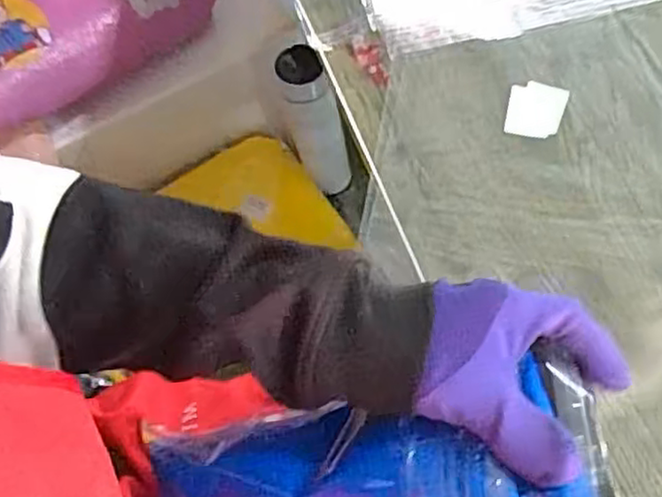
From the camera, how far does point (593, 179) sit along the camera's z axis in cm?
46.0

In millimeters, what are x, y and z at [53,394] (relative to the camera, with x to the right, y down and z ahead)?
(-109, 61, 290)

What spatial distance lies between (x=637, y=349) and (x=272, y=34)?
0.633 metres

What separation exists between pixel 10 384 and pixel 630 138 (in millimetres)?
401

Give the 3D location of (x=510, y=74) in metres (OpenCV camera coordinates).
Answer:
(0.132, -0.120, 0.502)

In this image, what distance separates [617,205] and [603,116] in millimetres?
71

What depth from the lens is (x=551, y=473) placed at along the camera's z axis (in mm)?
280

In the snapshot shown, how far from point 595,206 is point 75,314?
31.9cm

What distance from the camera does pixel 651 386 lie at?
0.378 meters

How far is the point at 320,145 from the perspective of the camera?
3.030 ft

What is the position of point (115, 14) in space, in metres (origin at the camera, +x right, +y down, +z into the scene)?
(-0.219, -0.239, 0.816)

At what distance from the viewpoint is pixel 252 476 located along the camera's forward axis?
1.202ft

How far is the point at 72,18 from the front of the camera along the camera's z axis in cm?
80.9

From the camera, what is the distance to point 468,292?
1.079 ft

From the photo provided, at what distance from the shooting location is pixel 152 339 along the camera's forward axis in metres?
0.369

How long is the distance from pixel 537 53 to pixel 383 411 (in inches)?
11.94

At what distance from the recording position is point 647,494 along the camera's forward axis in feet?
1.160
